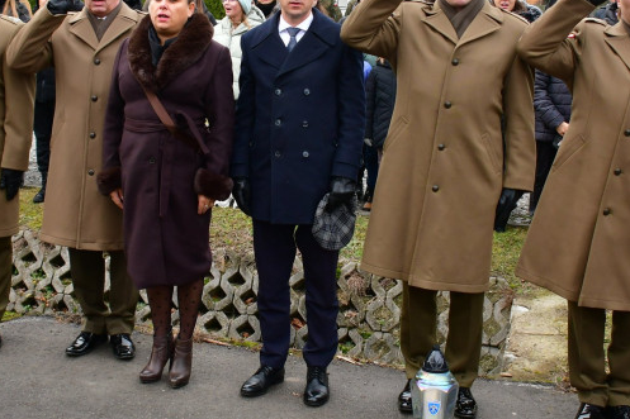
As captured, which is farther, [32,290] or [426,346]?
[32,290]

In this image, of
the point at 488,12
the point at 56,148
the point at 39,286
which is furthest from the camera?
the point at 39,286

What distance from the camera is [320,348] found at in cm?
490

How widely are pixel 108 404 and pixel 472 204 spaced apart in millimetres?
2152

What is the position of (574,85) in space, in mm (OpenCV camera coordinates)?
(1288, -619, 4510)

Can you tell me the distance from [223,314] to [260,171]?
186 cm

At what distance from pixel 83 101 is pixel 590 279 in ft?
9.61

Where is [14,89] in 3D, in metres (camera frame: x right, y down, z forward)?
(-1.82, -0.73, 5.35)

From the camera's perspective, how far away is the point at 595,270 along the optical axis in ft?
14.4

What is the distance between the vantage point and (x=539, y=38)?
4.28 m

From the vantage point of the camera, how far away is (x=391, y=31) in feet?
15.0

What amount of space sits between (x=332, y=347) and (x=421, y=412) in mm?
726

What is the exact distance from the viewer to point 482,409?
4.82 metres

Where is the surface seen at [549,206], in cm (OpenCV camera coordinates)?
(117, -2, 456)

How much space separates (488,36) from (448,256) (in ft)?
3.61

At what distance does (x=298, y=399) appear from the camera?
193 inches

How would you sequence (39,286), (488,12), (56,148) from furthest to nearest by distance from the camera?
(39,286), (56,148), (488,12)

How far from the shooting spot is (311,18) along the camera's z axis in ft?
15.2

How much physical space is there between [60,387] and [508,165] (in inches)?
106

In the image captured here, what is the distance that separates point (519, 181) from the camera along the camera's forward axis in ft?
14.8

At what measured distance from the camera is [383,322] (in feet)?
19.9
